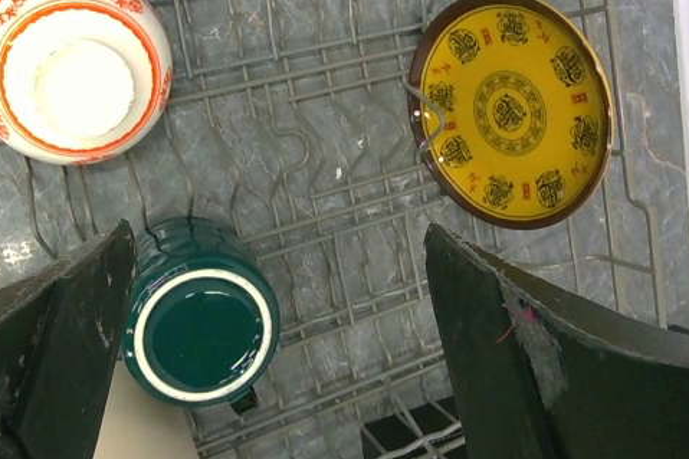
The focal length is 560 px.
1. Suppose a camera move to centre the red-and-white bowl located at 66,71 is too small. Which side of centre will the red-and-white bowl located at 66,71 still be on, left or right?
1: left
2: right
1
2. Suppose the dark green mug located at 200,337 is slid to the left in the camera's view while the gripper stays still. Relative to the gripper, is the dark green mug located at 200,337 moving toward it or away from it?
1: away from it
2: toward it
1
